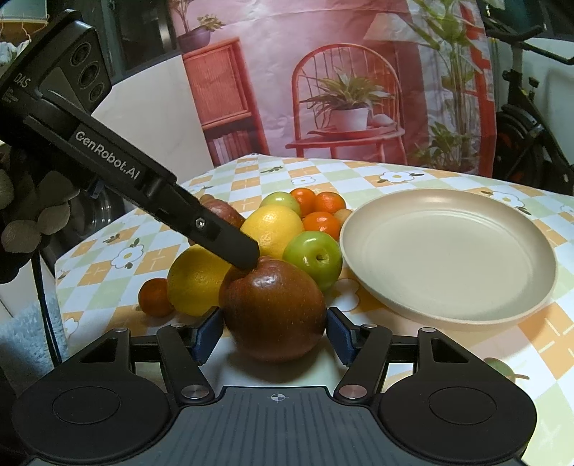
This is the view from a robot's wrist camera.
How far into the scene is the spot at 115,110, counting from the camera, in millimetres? That's 1042 mm.
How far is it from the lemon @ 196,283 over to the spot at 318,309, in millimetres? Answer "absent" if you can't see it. Just about 94 mm.
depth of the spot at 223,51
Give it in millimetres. Its depth is about 713 mm.
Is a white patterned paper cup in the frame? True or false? False
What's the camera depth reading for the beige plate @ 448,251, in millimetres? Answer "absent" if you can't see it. About 200 mm.
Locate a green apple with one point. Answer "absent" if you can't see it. 314,256
